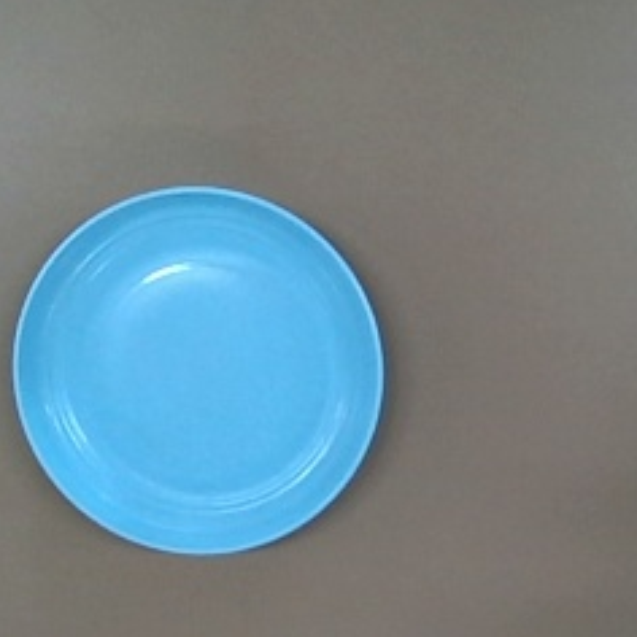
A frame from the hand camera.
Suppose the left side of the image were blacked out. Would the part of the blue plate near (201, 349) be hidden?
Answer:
yes
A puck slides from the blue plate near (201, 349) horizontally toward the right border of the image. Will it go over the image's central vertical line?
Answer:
yes
